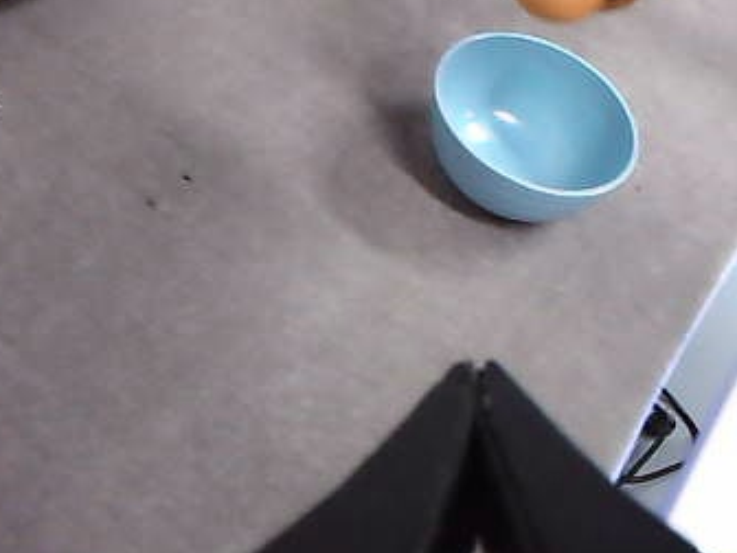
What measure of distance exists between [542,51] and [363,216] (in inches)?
5.94

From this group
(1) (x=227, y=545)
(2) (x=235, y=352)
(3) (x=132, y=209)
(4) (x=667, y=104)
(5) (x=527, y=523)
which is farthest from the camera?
(4) (x=667, y=104)

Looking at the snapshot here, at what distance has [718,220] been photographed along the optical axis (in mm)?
607

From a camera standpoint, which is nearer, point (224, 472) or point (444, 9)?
point (224, 472)

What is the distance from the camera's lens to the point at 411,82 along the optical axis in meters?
0.606

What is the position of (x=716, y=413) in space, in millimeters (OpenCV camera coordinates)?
(188, 75, 530)

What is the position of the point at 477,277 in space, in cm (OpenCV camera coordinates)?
(5.8, 0.1, 53.0)

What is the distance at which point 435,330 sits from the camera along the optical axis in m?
0.503

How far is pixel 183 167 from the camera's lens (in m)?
0.520

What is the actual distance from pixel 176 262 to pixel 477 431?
39.1cm

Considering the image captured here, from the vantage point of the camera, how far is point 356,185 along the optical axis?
1.788 ft

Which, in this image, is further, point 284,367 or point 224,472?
point 284,367

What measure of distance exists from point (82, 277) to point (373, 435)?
0.150 meters

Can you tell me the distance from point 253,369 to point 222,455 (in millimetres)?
44

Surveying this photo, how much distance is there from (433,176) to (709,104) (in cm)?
23.9

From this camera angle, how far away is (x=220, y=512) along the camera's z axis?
424 mm

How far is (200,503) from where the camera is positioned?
0.425m

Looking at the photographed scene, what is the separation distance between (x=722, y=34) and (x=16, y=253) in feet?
1.737

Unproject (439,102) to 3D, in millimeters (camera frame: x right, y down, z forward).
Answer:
(37, -92, 518)

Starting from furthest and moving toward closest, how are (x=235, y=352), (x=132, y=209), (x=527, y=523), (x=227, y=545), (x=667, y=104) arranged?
(x=667, y=104)
(x=132, y=209)
(x=235, y=352)
(x=227, y=545)
(x=527, y=523)

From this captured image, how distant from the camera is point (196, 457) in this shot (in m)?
0.435

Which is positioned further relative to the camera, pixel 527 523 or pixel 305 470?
pixel 305 470

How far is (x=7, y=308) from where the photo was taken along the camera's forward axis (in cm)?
45.2
